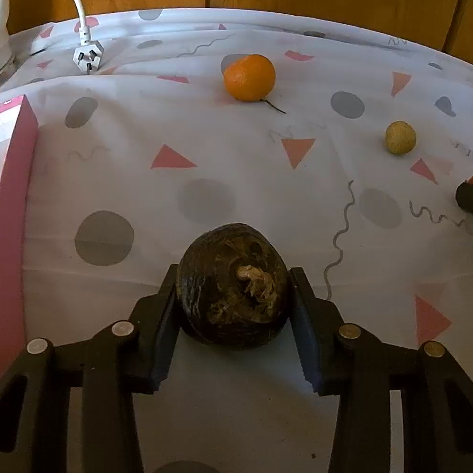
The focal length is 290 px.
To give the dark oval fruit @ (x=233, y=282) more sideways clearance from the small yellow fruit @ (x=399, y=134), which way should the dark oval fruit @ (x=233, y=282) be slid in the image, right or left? left
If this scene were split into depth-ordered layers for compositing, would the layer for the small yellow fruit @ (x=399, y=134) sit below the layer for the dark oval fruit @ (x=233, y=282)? yes
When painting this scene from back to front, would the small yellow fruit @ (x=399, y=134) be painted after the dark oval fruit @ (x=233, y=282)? no
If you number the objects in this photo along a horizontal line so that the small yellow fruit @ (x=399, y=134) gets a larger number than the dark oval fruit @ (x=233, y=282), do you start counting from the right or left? left
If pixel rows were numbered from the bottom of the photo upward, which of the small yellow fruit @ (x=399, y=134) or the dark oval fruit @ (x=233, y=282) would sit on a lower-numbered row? the dark oval fruit
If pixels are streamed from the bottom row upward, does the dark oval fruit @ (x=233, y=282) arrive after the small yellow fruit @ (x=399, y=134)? no
